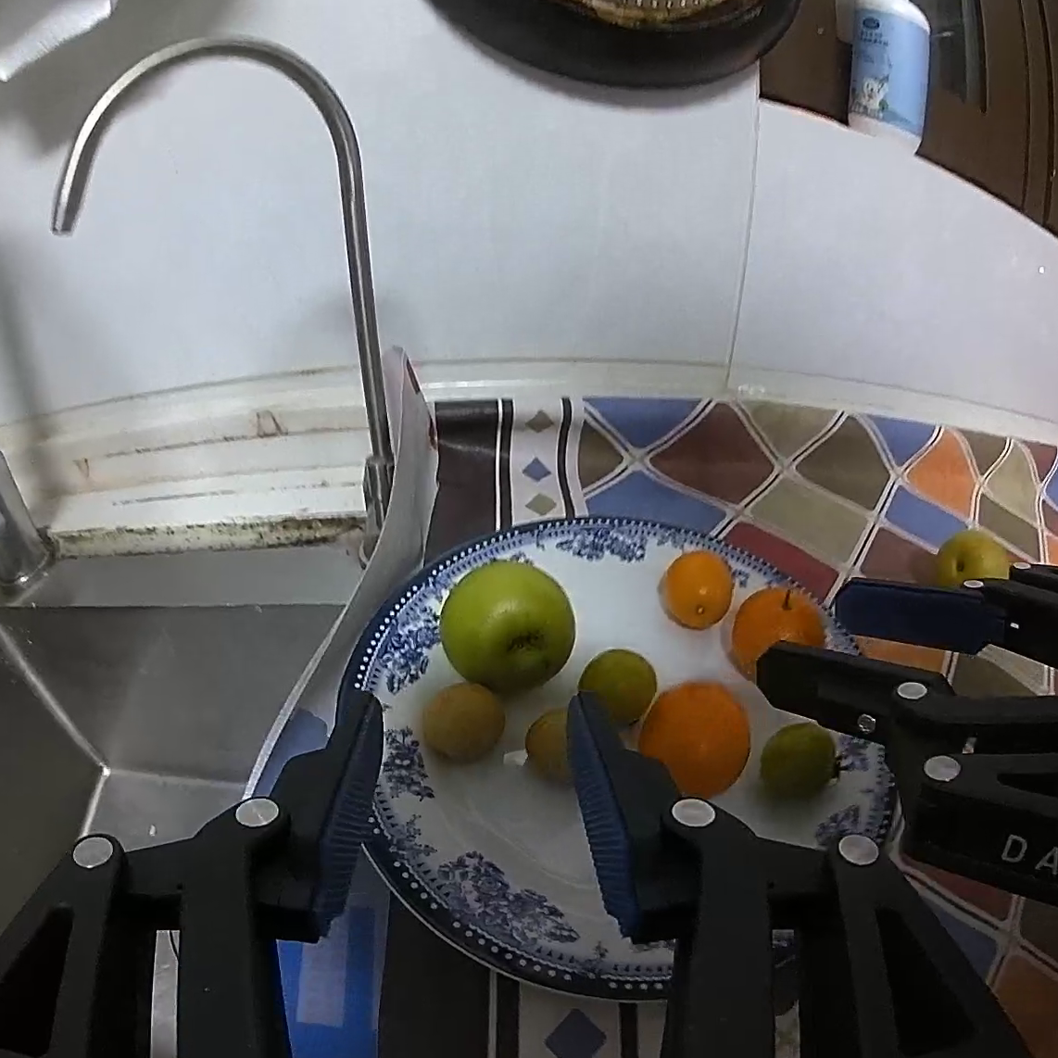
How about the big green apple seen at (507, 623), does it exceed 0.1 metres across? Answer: no
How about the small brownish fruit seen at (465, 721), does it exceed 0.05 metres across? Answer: no
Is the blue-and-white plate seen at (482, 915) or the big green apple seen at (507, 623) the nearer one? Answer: The blue-and-white plate seen at (482, 915) and the big green apple seen at (507, 623) differ in depth, and the closer of them is the blue-and-white plate.
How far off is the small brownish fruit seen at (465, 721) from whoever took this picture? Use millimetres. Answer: From where the picture was taken, the small brownish fruit seen at (465, 721) is about 188 millimetres away.
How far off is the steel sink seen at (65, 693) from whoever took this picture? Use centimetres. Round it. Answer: Measured from the camera, the steel sink seen at (65, 693) is 24 centimetres away.
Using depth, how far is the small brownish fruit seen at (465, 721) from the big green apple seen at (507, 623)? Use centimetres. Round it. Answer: The segment joining the small brownish fruit seen at (465, 721) and the big green apple seen at (507, 623) has a length of 4 centimetres.
